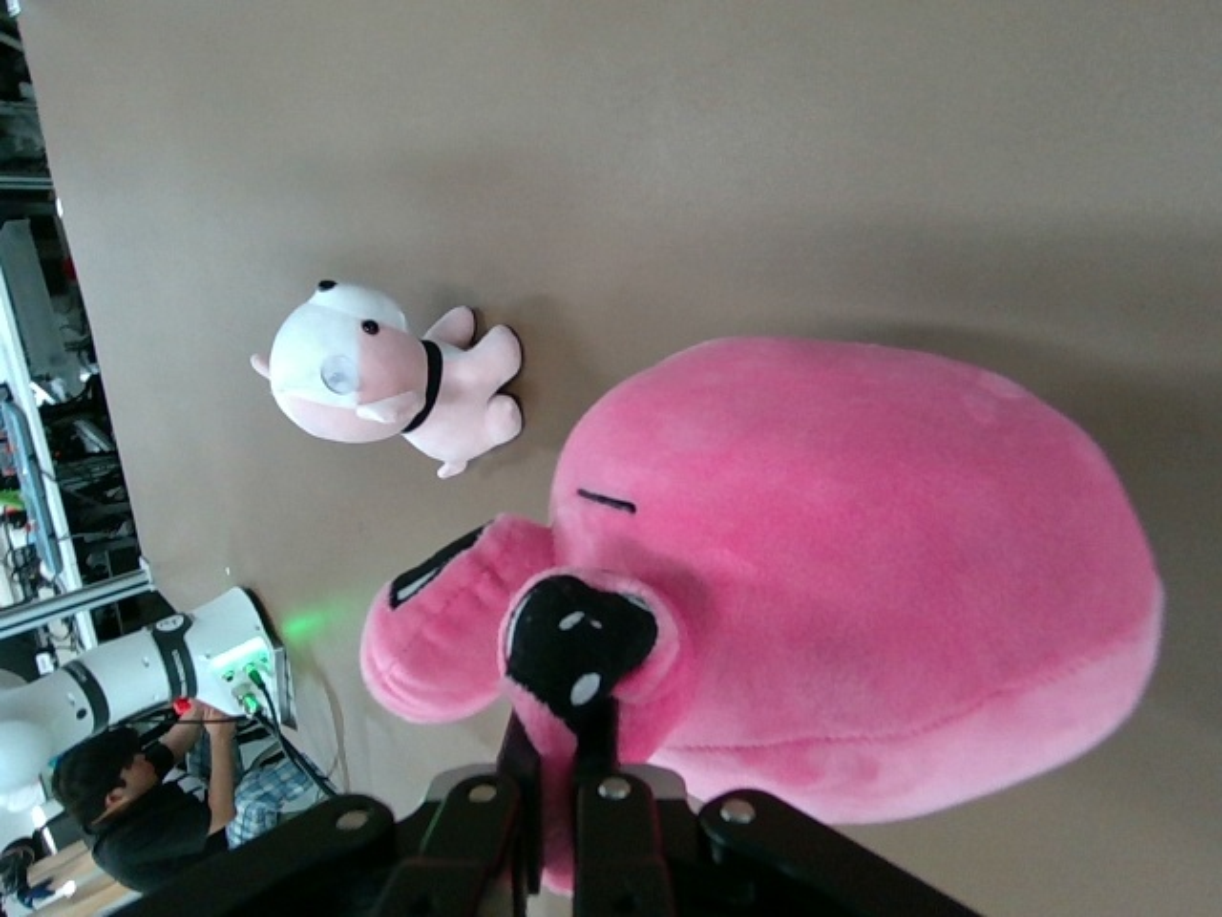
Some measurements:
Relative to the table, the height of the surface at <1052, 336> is 0.0 cm.
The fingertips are 28.4 cm off the table.
